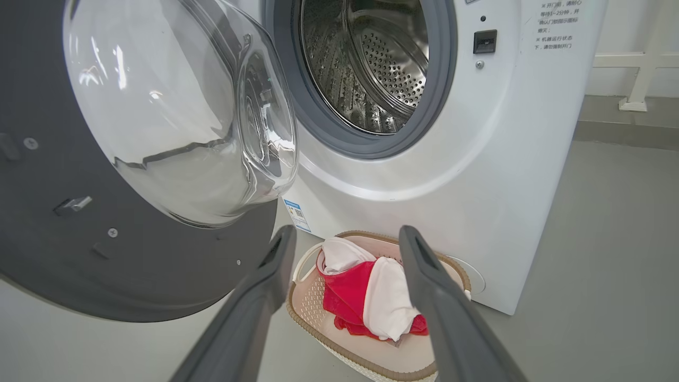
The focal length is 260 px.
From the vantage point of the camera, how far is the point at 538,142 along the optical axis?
0.894 feet

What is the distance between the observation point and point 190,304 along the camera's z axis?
0.862 ft

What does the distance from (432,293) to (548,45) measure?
27.6 cm

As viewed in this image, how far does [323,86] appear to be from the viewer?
55.4 centimetres

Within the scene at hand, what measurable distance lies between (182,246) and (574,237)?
0.757 meters

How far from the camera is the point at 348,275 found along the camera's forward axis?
474mm

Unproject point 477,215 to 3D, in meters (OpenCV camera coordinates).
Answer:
(0.197, 0.005, 0.374)

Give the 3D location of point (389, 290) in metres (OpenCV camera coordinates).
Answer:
(0.082, 0.130, 0.433)

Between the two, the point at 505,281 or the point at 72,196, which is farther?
the point at 505,281

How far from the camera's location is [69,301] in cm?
18.0

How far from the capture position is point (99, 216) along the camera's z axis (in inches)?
7.64

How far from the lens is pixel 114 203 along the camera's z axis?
20.3 cm

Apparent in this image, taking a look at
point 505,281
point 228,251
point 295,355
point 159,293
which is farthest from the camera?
point 295,355

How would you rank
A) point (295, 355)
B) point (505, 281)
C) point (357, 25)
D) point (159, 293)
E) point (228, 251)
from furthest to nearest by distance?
1. point (357, 25)
2. point (295, 355)
3. point (505, 281)
4. point (228, 251)
5. point (159, 293)

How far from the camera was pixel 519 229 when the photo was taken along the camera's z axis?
1.138 feet

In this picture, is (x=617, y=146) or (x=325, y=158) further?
(x=617, y=146)

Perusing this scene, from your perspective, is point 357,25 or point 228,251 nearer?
point 228,251

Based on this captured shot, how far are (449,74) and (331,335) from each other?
0.490m

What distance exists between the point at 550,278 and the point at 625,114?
72.1 cm

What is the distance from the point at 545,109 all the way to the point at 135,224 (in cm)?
39.2

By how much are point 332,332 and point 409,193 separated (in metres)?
0.320

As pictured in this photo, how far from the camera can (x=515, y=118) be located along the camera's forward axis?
0.272 meters

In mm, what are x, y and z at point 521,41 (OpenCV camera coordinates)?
(166, -157, 233)
